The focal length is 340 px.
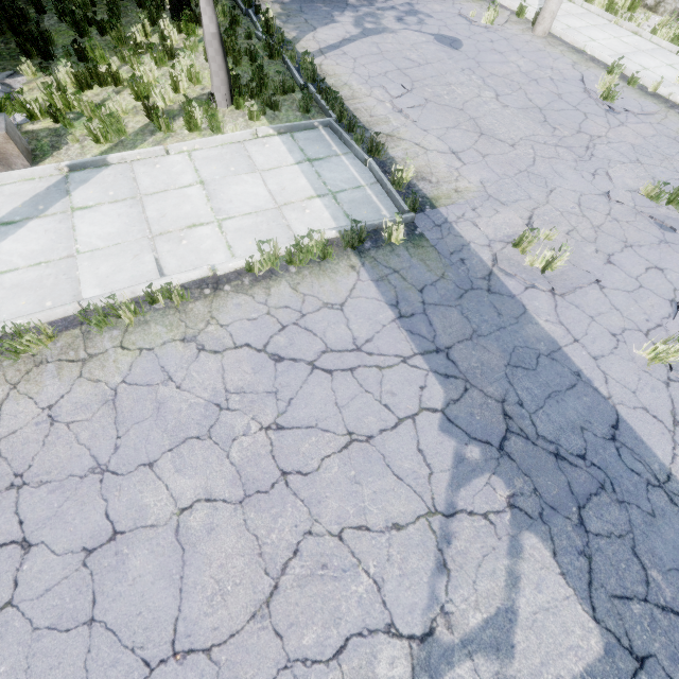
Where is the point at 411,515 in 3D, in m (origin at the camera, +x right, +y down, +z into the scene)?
(0.73, 1.78, 3.45)

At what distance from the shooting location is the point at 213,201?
5555 millimetres

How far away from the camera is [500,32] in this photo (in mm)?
10477

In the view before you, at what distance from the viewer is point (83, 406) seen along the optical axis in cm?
376

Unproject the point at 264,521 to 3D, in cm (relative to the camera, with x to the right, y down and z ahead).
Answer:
(-73, 178, 332)

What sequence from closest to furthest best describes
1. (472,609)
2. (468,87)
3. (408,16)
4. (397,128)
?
1. (472,609)
2. (397,128)
3. (468,87)
4. (408,16)

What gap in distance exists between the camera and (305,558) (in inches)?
126

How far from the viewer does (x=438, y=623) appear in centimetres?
302

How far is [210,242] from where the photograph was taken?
5.14m

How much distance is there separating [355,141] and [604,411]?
6.13 m

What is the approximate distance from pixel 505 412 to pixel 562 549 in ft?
4.67

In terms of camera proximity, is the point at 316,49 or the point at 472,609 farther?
the point at 316,49

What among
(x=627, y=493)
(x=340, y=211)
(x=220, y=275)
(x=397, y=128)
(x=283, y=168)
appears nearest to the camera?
(x=627, y=493)

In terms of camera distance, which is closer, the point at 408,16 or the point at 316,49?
the point at 316,49

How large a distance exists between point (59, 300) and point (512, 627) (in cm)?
621

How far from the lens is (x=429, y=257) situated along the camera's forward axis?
17.5 feet

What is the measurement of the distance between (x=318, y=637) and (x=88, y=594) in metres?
2.03

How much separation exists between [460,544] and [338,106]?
780cm

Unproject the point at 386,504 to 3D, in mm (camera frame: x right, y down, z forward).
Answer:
(484, 1691, 3480)

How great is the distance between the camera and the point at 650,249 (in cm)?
580

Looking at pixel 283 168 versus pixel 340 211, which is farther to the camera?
pixel 283 168

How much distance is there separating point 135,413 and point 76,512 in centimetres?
102

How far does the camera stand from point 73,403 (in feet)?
12.4
